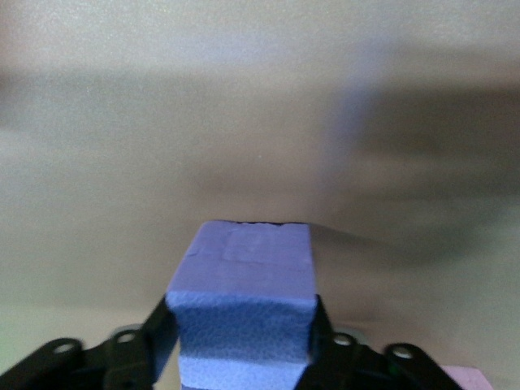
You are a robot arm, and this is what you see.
Prompt: how much distance between gripper fingers and the pale pink block
Response: 6.8 inches

